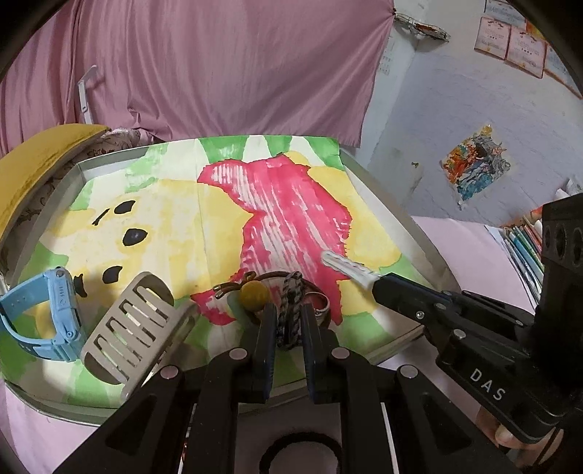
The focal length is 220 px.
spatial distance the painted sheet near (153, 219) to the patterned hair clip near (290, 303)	5.4 inches
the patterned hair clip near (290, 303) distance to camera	5.0 inches
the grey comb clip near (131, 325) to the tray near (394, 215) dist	9.3 inches
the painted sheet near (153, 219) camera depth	6.6 inches
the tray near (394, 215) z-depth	8.5 inches
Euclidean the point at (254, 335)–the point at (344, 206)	7.4 inches
